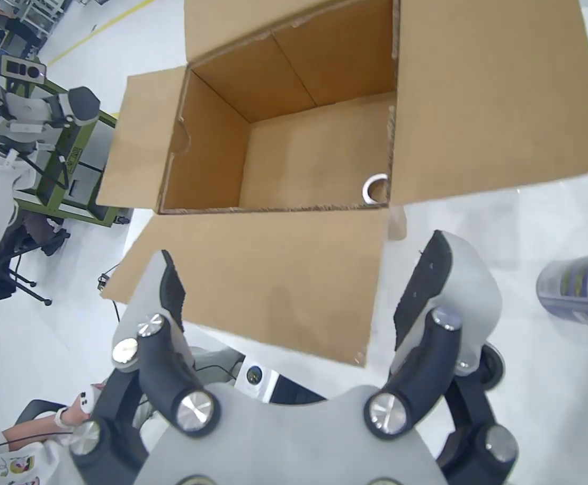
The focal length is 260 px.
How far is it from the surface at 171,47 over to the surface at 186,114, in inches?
~81.8 inches
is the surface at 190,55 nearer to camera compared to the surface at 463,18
No
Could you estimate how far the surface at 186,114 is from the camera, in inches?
~14.6 inches
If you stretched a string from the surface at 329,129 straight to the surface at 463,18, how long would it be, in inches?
~10.2 inches
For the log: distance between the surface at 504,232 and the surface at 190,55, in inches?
~19.4 inches
